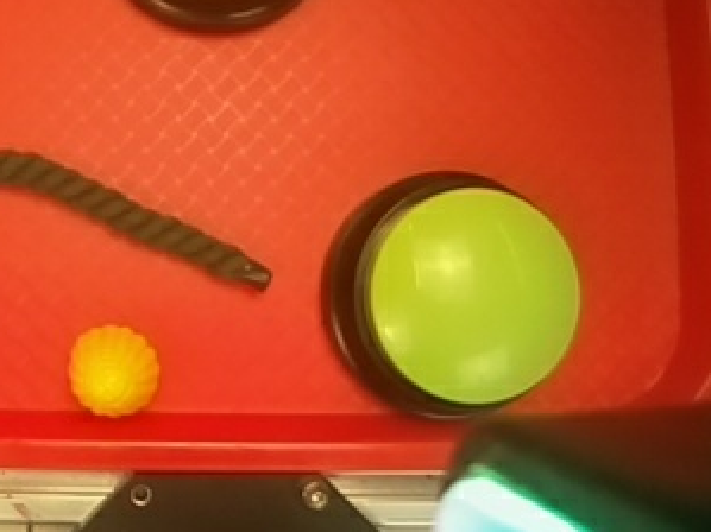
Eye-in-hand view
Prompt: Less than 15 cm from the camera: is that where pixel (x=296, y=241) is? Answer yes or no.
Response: No

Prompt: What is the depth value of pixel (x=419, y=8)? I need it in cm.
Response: 30.9 cm

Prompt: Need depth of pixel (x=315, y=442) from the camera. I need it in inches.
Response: 10.7 in

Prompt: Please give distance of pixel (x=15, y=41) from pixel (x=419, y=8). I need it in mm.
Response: 153 mm

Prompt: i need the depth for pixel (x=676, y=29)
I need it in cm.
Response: 33.3 cm

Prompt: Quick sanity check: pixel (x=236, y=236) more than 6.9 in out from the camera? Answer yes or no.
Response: Yes

